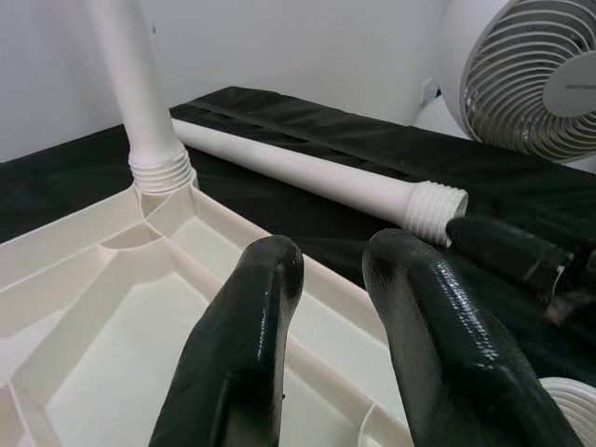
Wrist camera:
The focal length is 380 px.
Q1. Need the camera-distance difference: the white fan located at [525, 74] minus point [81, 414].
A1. approx. 23.5cm

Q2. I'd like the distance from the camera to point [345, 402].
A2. approx. 18.8cm

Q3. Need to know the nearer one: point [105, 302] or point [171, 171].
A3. point [105, 302]

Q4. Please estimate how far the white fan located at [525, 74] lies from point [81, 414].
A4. approx. 51.7cm

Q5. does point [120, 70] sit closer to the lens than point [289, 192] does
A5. yes

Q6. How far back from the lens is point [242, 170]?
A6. approx. 41.5cm

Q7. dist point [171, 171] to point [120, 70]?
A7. approx. 7.6cm

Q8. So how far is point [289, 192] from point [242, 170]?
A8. approx. 7.1cm

